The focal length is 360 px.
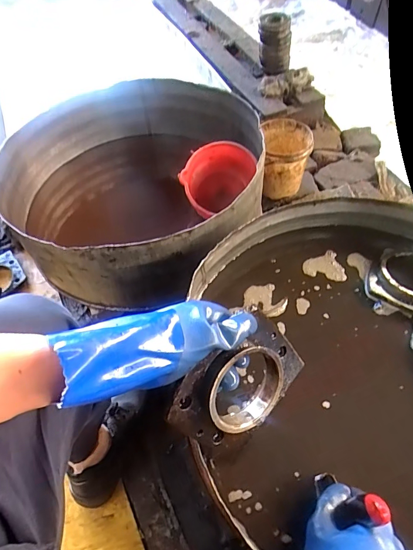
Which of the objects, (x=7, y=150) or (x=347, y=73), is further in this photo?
(x=347, y=73)

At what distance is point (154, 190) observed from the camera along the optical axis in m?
1.142

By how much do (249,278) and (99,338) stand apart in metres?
0.410

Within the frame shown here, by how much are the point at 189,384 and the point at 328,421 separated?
0.232m

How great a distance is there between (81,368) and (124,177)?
0.899 meters

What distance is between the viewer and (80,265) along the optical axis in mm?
627

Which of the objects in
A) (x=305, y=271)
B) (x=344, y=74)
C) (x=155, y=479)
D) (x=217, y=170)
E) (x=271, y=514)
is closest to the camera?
(x=271, y=514)

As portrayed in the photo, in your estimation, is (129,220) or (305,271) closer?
(305,271)

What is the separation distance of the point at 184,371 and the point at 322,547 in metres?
0.202

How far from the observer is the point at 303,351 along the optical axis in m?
0.545

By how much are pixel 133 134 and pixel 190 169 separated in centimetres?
29.2

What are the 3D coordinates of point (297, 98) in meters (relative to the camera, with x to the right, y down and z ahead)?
(0.324, -0.632, 1.291)

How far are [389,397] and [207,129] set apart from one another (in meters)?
0.792

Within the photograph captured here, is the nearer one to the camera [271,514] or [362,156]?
[271,514]

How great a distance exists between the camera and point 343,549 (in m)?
0.322

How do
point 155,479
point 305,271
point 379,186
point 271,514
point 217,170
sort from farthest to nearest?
1. point 379,186
2. point 217,170
3. point 155,479
4. point 305,271
5. point 271,514

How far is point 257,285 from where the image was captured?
621mm

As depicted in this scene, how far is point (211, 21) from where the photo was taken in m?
1.606

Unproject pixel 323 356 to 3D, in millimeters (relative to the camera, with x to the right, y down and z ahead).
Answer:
(176, 122, 543)

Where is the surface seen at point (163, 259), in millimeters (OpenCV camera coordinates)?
(-75, -27, 636)

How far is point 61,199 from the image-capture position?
1.004 m

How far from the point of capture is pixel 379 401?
0.506m

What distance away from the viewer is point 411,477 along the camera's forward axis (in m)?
0.452
